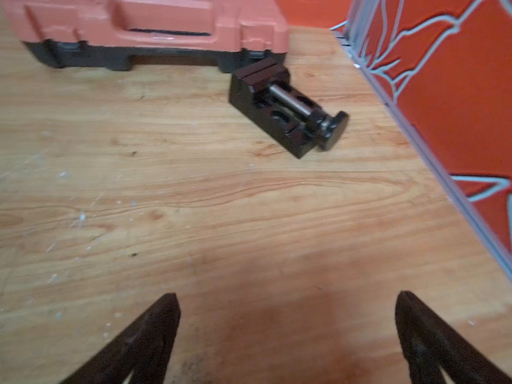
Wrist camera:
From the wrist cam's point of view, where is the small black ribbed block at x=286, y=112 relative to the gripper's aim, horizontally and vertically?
Go 0.4cm left and 3.6cm up.
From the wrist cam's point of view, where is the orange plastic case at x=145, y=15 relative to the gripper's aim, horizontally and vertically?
Go 16.9cm left and 12.4cm up.
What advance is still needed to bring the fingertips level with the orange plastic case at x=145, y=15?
The orange plastic case at x=145, y=15: 25.1cm.
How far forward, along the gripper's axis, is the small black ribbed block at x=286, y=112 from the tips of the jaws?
17.9cm.
